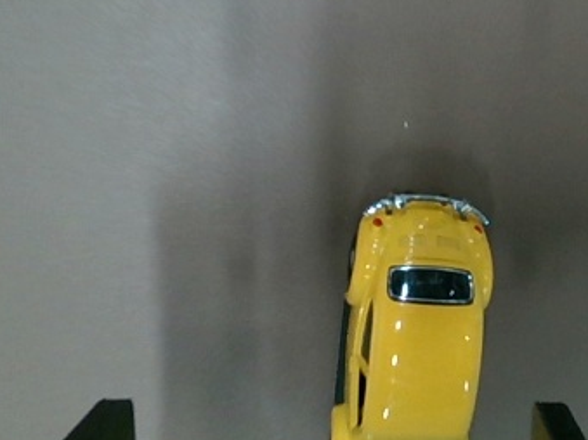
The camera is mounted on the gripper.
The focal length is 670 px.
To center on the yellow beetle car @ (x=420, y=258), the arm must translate right.
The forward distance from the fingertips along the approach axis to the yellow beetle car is 1.3 inches.
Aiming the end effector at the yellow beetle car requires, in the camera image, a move up.
